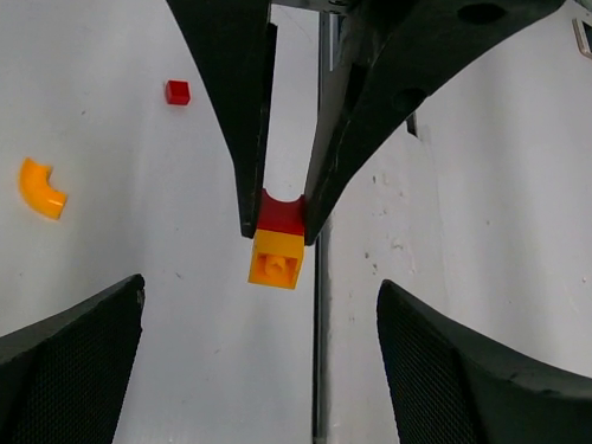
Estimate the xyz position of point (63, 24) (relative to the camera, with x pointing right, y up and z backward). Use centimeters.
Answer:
(-17.7, 15.1, -34.6)

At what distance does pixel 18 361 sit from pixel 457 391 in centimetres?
7.9

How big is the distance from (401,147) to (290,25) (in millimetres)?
166

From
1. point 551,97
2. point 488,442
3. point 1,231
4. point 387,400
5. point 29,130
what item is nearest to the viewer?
point 488,442

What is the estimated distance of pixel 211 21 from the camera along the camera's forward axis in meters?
0.085

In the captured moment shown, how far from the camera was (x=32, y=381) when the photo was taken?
80 millimetres

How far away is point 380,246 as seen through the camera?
0.416 metres

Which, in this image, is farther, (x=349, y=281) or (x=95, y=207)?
(x=349, y=281)

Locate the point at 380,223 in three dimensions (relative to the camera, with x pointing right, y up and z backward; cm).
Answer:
(7.7, -0.1, -42.6)

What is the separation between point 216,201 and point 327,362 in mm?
150

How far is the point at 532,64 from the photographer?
2.250 ft

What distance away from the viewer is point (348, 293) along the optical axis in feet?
1.252

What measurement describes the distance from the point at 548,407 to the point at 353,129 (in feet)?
0.253

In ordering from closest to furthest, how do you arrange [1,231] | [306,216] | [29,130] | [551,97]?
[306,216], [1,231], [29,130], [551,97]

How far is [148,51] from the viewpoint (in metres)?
0.375

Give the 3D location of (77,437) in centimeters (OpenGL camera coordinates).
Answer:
(-4.8, -4.8, -9.9)

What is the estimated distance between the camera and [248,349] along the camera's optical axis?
328 mm

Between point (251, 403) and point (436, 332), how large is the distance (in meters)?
0.246

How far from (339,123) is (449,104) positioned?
1.606 ft

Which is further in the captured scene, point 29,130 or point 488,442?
point 29,130

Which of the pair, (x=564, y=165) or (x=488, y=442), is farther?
(x=564, y=165)

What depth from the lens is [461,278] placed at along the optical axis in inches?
18.54

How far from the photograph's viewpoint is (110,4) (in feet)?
1.223
